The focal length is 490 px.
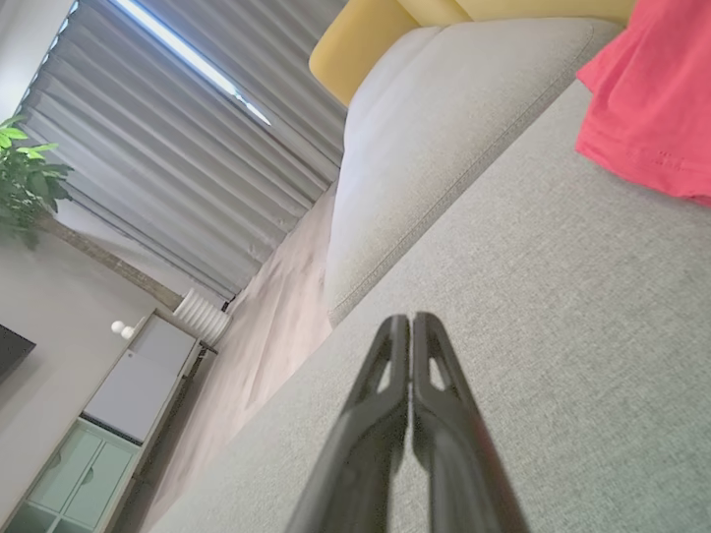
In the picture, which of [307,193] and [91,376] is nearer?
[91,376]

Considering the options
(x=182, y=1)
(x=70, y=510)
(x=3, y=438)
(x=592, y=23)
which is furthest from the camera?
(x=182, y=1)

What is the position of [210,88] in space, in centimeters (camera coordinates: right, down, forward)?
(-100.1, -124.0, 357.7)

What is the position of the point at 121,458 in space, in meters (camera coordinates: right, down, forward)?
(-1.062, 0.879, 2.272)

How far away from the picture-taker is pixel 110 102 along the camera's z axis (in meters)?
3.642

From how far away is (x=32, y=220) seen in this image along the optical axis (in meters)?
3.250

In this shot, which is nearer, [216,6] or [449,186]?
[449,186]

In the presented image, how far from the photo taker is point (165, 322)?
10.280ft

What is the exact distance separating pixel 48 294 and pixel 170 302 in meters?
0.699

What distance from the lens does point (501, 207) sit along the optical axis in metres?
0.345

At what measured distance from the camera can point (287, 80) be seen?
353.1 centimetres

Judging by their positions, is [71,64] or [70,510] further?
[71,64]

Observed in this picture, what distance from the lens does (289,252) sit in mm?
3403

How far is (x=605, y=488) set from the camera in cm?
15.1

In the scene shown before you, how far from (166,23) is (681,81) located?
12.522ft

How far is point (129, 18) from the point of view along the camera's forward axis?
341.2cm

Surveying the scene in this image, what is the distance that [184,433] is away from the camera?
2537mm

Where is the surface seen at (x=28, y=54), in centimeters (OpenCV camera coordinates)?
(-218.0, -141.5, 348.6)

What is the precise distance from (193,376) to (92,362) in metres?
0.613

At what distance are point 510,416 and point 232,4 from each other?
371.7 cm

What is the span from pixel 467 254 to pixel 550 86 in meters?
0.328

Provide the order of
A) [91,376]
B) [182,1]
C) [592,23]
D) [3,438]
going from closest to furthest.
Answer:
[592,23]
[3,438]
[91,376]
[182,1]

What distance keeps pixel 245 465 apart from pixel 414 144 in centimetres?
52.2
